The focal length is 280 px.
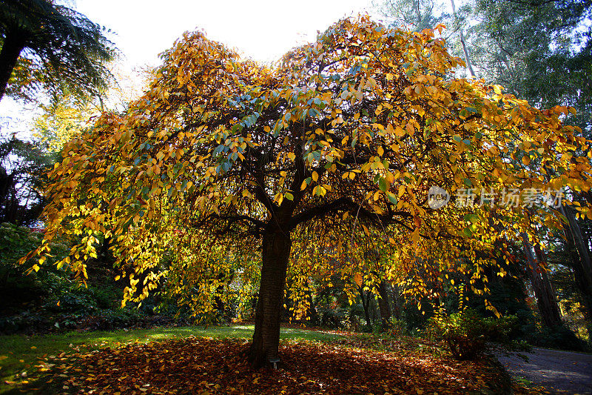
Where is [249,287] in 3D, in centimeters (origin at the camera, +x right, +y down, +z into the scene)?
(-113, 217, 679)

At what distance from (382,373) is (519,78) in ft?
45.6

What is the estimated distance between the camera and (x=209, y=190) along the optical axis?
2.27 m

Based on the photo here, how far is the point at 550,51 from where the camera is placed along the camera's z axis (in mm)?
10086

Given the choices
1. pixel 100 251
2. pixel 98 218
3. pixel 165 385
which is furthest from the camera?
pixel 100 251

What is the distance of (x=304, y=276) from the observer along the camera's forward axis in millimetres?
6098

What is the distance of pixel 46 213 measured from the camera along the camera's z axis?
2582mm

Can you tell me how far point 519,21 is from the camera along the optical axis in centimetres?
1190

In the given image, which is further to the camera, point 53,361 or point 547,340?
point 547,340

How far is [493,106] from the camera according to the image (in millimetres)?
2359

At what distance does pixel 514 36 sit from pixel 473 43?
6.92 m

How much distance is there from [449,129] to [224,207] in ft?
9.39

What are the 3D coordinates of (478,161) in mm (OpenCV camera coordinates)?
(2349, -457, 3635)

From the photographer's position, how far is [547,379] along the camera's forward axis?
4582 mm

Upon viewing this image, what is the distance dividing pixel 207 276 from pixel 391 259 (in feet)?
12.2

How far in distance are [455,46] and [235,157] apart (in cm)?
1999

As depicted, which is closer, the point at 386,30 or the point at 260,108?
the point at 260,108

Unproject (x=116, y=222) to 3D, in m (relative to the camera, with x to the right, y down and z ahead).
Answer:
(-2.13, 0.30, 3.35)

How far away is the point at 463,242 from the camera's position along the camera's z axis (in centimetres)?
447

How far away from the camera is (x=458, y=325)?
5.36 metres

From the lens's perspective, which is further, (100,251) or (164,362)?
(100,251)

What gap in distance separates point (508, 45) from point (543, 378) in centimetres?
1688

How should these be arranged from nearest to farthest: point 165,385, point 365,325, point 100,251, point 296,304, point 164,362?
point 165,385
point 164,362
point 296,304
point 100,251
point 365,325
